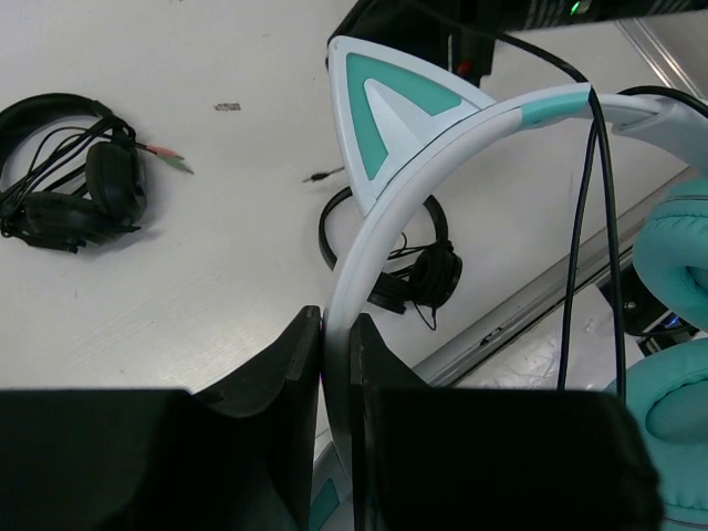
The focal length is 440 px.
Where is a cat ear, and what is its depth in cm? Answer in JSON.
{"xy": [394, 102], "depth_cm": 12.5}
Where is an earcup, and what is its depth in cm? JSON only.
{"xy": [114, 176], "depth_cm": 42.9}
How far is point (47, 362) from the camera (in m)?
0.448
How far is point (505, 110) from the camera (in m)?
0.126
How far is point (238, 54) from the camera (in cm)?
54.8
